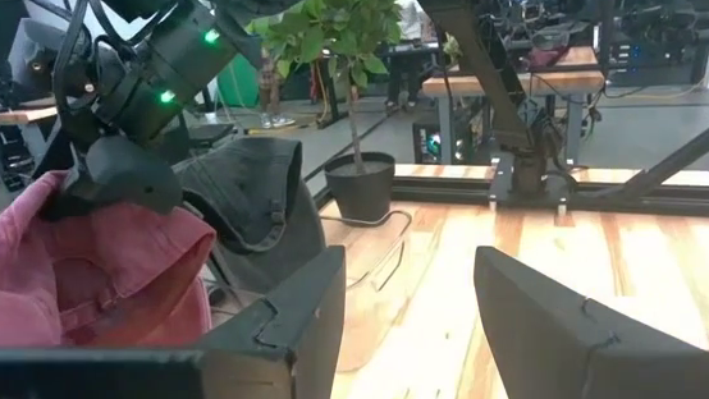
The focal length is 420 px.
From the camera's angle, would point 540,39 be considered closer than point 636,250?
No

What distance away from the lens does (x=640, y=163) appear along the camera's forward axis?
243.5cm

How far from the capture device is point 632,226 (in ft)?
1.88

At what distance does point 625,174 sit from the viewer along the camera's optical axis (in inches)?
28.35

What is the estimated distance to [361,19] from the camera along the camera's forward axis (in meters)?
0.52

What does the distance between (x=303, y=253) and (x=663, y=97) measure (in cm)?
428.7

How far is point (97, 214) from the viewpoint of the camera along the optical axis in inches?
13.33

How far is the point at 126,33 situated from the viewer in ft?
1.04

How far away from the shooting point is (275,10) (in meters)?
0.34

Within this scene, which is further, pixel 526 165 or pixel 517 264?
pixel 526 165

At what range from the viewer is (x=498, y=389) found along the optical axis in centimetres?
36.9

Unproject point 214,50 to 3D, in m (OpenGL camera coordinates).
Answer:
(-0.109, 0.117, -0.327)

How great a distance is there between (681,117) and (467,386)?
3.78 meters

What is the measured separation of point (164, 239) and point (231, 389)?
1.090 feet

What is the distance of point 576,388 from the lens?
6.1 cm

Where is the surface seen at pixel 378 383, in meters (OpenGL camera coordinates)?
(0.023, -0.175, -0.396)

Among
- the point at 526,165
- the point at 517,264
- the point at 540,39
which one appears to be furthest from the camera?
the point at 540,39

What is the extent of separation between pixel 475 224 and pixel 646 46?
1.55 metres

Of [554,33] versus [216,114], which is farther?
[216,114]

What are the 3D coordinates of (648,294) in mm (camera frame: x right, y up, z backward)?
(329, -107, -446)

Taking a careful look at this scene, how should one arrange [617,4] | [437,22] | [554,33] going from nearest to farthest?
[437,22] < [617,4] < [554,33]

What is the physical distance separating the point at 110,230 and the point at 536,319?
349 millimetres

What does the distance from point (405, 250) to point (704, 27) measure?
155.7 cm
